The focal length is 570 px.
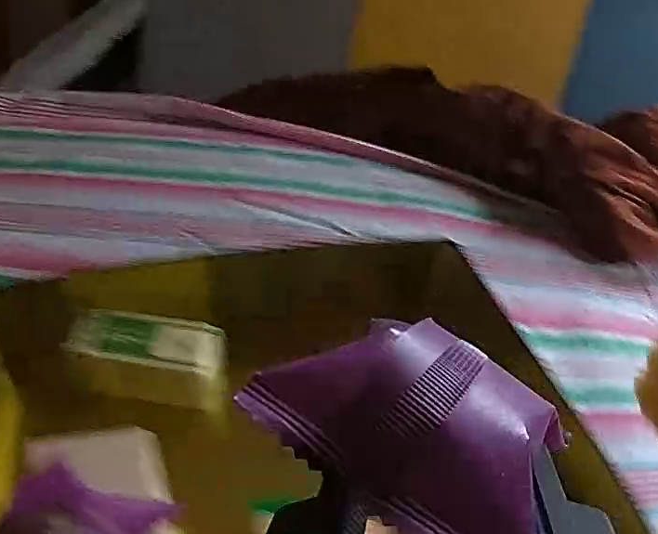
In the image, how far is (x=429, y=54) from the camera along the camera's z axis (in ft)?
3.021

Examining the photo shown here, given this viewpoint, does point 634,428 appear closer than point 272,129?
Yes

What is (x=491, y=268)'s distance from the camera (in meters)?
0.397

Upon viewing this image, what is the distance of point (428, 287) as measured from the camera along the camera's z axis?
1.100ft

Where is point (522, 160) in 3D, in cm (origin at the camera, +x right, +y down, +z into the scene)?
(16.1, -9.3, 46.0)

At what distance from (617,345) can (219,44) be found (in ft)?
2.724

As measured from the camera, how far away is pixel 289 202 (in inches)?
16.72

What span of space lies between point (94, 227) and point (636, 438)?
380mm

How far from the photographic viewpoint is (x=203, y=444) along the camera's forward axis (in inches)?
10.41

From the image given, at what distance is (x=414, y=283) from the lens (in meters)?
0.332

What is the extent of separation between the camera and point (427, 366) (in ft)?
0.332

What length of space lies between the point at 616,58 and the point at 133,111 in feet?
2.729

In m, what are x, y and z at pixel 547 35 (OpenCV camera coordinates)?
(0.364, -0.413, 0.890)

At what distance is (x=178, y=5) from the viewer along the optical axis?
90.4cm

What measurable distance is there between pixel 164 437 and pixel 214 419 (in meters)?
0.028

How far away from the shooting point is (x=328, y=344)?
321 mm

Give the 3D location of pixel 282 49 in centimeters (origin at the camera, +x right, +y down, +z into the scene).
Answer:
(-8.9, -37.2, 93.6)

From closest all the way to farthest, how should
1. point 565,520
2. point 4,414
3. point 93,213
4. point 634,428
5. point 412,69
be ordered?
1. point 565,520
2. point 4,414
3. point 634,428
4. point 93,213
5. point 412,69

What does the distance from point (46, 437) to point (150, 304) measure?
3.53 inches

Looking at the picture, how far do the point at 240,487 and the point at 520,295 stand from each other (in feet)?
0.762

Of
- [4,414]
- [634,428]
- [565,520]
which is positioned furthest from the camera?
[634,428]

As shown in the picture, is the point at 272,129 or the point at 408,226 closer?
the point at 408,226

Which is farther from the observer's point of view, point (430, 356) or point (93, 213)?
point (93, 213)
